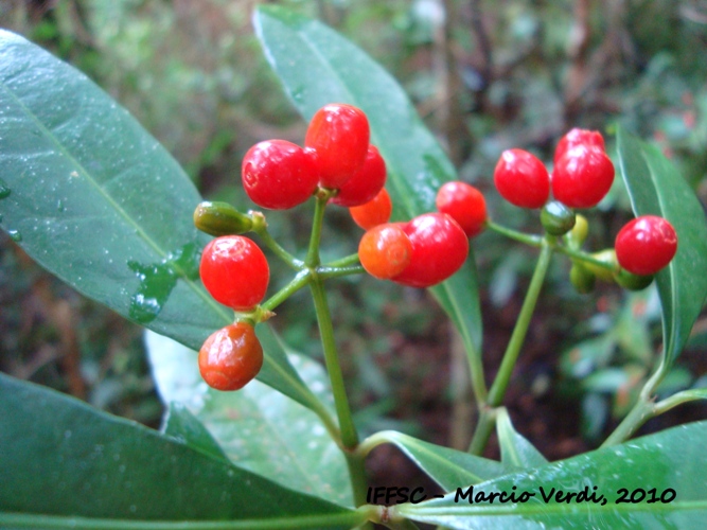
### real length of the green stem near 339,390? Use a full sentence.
The span of the green stem near 339,390 along its longest direction is 2.2 centimeters.

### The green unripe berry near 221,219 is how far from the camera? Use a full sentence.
From where the picture was taken, the green unripe berry near 221,219 is about 6.6 centimeters away.

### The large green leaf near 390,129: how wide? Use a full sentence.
The span of the large green leaf near 390,129 from edge to edge is 1.4 centimeters.

